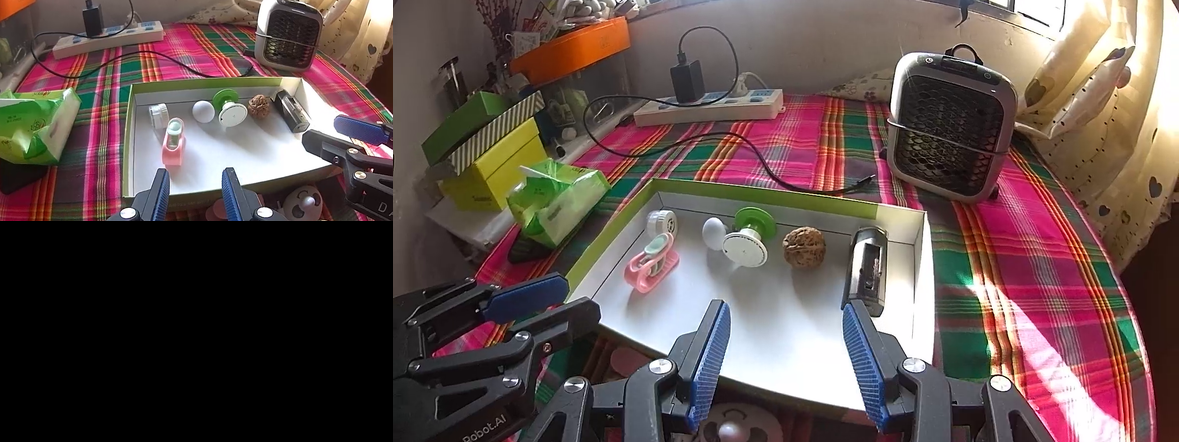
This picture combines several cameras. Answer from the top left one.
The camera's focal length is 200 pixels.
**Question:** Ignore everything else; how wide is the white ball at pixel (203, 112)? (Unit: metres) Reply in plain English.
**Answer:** The white ball at pixel (203, 112) is roughly 0.026 m across.

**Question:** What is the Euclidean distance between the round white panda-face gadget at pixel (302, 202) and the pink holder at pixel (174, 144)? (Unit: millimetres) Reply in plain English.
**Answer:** The estimated distance from the pink holder at pixel (174, 144) to the round white panda-face gadget at pixel (302, 202) is 131 mm.

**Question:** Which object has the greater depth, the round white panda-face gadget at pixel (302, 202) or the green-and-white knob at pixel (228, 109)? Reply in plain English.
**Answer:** For the round white panda-face gadget at pixel (302, 202) versus the green-and-white knob at pixel (228, 109), the deeper object is the green-and-white knob.

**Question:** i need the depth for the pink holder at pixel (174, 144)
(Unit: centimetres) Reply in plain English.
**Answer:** Relative to the camera, the pink holder at pixel (174, 144) sits at a depth of 19.4 cm.

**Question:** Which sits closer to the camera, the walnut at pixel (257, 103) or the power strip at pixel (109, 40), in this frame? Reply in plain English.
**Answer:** Of the two, the walnut at pixel (257, 103) and the power strip at pixel (109, 40), the one nearest the camera is the walnut.

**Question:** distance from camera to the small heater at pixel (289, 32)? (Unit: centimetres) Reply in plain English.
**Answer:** Along the camera's viewing axis, the small heater at pixel (289, 32) is 29.5 cm out.

